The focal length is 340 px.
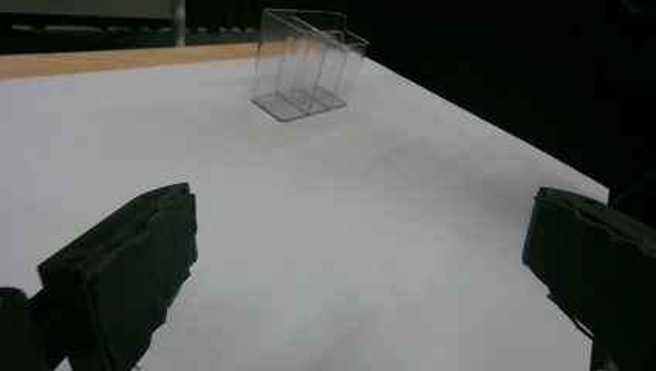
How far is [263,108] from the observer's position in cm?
39.1

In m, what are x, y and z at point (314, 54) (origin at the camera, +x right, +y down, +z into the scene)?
(-0.014, -0.138, 0.352)

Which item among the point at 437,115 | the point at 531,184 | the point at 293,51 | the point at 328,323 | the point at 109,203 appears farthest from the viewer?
the point at 437,115

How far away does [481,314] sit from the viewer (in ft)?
0.805

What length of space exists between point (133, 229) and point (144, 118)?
0.295 m

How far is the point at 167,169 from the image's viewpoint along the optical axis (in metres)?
0.273

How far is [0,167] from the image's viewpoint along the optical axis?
22.9 cm

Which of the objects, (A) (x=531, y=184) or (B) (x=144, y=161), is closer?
(B) (x=144, y=161)

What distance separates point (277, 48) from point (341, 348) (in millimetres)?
289

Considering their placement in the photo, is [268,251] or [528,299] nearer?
[268,251]

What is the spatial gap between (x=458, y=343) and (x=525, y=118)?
0.532 meters

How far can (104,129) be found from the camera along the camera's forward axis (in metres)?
0.289

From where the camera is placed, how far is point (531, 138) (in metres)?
0.616

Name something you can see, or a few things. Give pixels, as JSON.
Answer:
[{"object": "clear divided holder", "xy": [310, 65]}]

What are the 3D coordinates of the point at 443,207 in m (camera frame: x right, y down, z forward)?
(0.116, 0.022, 0.338)

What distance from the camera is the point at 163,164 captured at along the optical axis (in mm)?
275

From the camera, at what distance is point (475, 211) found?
34.9cm

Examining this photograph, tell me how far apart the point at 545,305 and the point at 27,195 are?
1.274 feet
